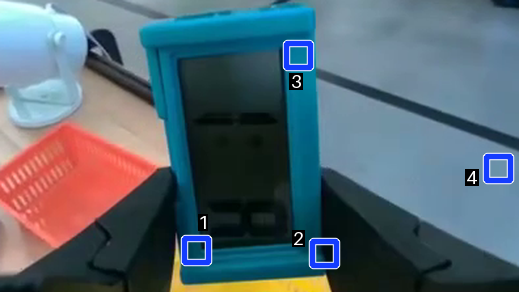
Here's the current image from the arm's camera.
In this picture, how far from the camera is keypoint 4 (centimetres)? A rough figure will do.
160cm.
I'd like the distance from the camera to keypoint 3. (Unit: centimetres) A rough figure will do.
9cm.
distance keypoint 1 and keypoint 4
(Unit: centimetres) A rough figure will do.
172cm.
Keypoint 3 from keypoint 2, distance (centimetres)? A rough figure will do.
4cm.
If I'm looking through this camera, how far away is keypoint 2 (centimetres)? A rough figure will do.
10cm.
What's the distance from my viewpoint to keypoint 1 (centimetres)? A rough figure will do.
10cm.
